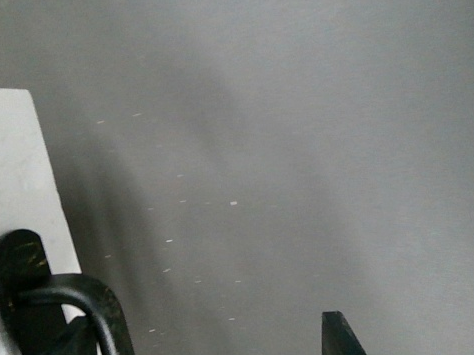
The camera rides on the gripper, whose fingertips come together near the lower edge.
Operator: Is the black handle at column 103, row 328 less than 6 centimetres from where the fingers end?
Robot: Yes.
